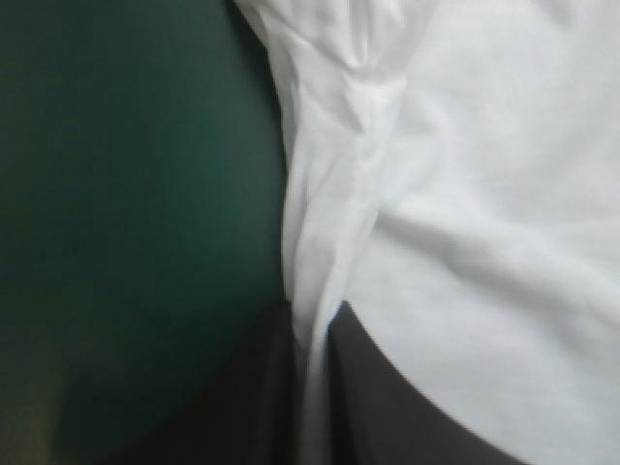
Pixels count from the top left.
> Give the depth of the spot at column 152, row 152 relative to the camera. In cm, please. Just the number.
13.4
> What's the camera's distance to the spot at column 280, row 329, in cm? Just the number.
9.9
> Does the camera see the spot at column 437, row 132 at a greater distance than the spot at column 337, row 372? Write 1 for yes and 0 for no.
1
